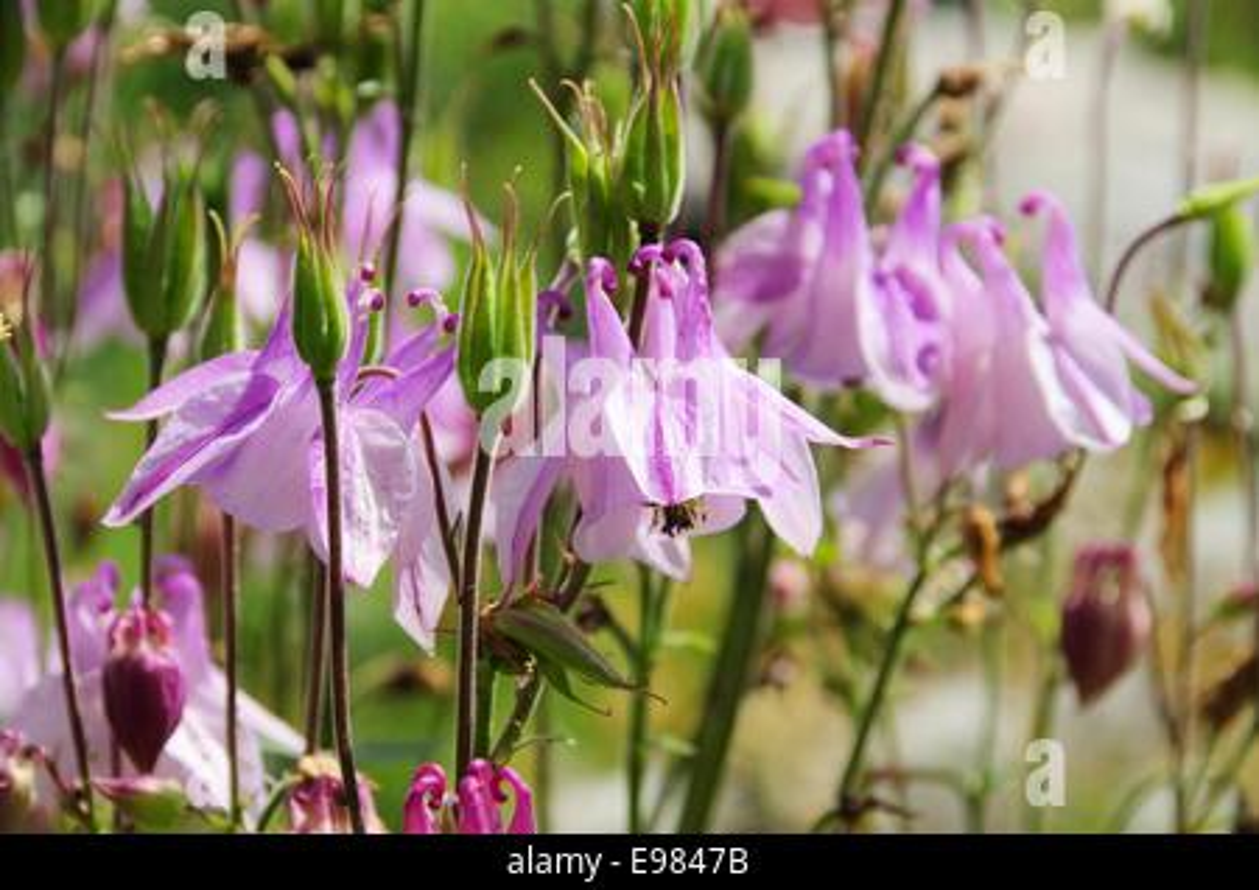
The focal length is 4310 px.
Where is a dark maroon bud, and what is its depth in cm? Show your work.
Location: (144, 687)
Endpoints: (141, 605), (146, 771)
Apparent size = sqrt((146 - 141)**2 + (771 - 605)**2) = 166 px
Actual size ~ 2.1 cm
Distance = focal length * actual size / apparent size = 4310 * 2.1 / 166 = 54.5 cm
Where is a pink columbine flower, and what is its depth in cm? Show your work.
Location: (667, 432)
Endpoints: (597, 561), (703, 258)
Apparent size = sqrt((703 - 597)**2 + (561 - 258)**2) = 321 px
Actual size ~ 3.9 cm
Distance = focal length * actual size / apparent size = 4310 * 3.9 / 321 = 52.4 cm
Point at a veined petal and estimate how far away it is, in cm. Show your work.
Location: (365, 491)
Endpoints: (353, 583), (373, 412)
Apparent size = sqrt((373 - 353)**2 + (583 - 412)**2) = 172 px
Actual size ~ 2.1 cm
Distance = focal length * actual size / apparent size = 4310 * 2.1 / 172 = 52.6 cm
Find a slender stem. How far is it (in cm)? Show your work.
Location: (339, 605)
Endpoints: (328, 382), (356, 829)
Apparent size = sqrt((356 - 328)**2 + (829 - 382)**2) = 448 px
Actual size ~ 5.3 cm
Distance = focal length * actual size / apparent size = 4310 * 5.3 / 448 = 51.0 cm
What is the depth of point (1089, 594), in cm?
66.8
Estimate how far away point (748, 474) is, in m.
0.516
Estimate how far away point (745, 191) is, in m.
0.706
